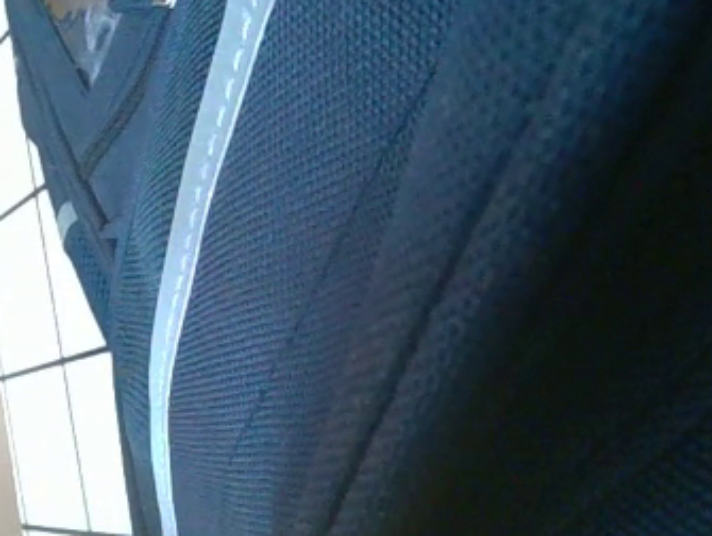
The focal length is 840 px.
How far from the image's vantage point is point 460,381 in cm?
6.1

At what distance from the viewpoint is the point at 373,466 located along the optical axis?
0.065 metres

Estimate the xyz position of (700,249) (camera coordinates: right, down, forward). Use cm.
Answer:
(2.3, -0.1, 5.8)

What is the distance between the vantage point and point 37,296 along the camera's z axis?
489mm

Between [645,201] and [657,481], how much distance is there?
21mm

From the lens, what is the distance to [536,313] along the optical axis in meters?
0.060

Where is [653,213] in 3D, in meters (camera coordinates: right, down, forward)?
(0.020, -0.004, 0.058)

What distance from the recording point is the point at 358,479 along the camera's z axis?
6.6 centimetres

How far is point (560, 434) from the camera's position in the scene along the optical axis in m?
0.066

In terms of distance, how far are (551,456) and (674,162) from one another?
2.5 centimetres

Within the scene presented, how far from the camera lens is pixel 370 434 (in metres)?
0.065

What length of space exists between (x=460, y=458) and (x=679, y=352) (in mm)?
18

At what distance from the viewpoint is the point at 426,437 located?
6.3 cm

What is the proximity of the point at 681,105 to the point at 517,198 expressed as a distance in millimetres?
11

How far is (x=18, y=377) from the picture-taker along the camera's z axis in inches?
20.53

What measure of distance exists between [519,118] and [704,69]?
0.036 ft

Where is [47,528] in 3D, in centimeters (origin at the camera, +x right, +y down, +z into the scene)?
(-19.3, 16.3, 50.5)
